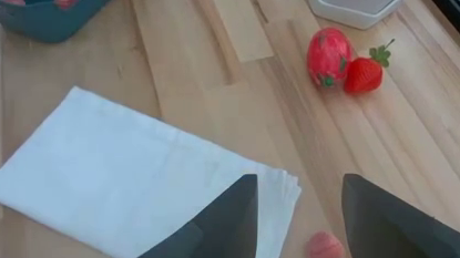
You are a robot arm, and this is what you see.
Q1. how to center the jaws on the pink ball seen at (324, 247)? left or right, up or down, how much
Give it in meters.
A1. 0.030 right and 0.134 down

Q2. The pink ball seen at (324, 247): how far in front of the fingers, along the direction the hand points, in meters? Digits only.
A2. 0.134

